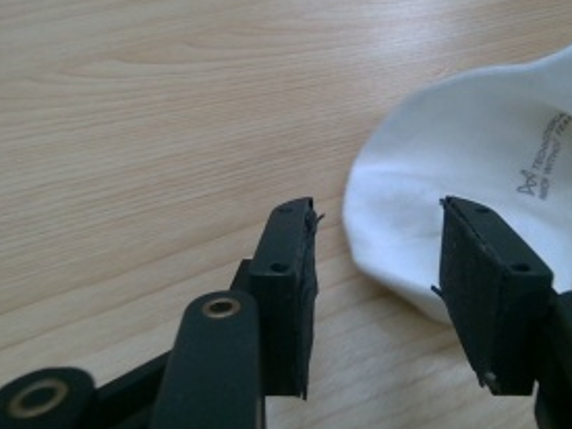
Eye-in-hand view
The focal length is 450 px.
How long would a straight line from the spot at 202,338 to the spot at 162,115 be (centimetres)? Answer in JSON.
Answer: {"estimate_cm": 13.4}
How much is the distance from the spot at 512,119 to the spot at 206,83 (centimetres)? Answer in JSON.
Answer: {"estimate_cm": 12.1}
Tell me if the spot at 502,247 is farther away than the spot at 251,168. Answer in JSON.
Answer: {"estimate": false}
Checking: how far is the spot at 326,137 from my camera right now (centimetres)? Answer in JSON.
Answer: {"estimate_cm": 17.1}
Straight-line distance, the spot at 251,168 to the spot at 326,137 (centimetres)? Answer in JSON.
Answer: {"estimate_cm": 3.1}
